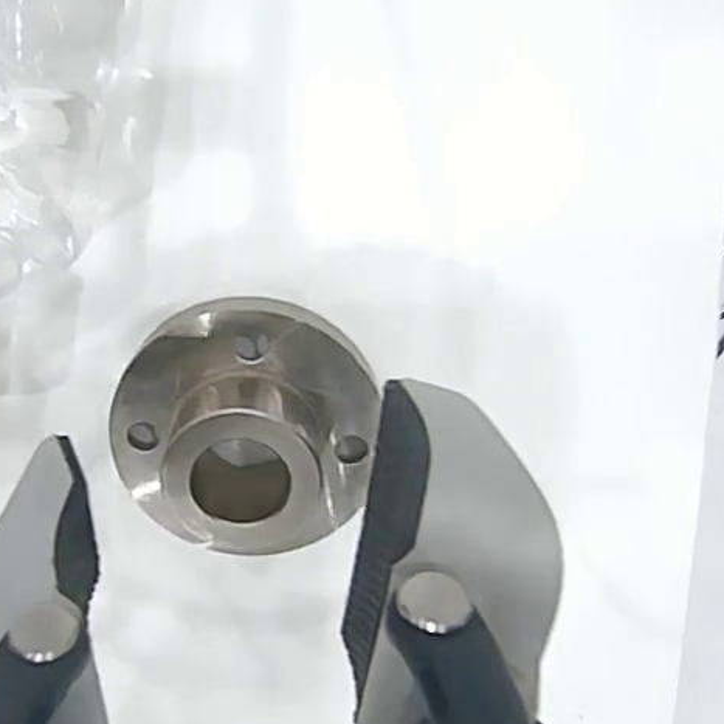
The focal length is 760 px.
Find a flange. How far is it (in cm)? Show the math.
Pixel: (216, 388)
Edges: (228, 553), (258, 298)
Size in the image = √((258 - 228)² + (553 - 298)²) = 257 px
Actual size ≈ 4.8 cm
Distance = focal length · actual size / size in the image = 760 · 4.8 / 257 = 14.2 cm
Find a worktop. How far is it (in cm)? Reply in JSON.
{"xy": [453, 53], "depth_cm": 12.3}
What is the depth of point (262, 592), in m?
0.180
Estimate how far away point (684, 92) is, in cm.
12.2
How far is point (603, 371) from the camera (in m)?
0.146
